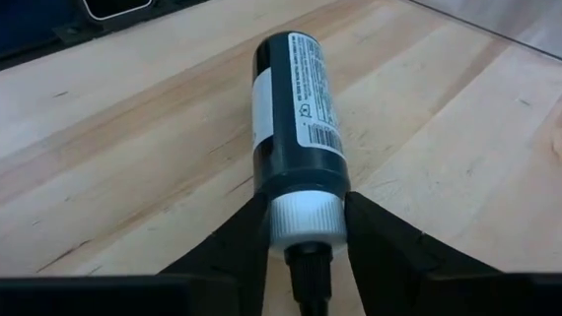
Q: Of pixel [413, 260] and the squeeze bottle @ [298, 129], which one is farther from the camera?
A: The squeeze bottle @ [298, 129]
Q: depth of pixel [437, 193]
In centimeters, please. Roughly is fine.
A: 14 cm
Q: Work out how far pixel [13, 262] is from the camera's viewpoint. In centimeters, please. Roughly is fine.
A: 12 cm
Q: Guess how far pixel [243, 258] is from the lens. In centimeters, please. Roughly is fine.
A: 6 cm
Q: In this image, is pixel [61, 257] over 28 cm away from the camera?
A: Nope
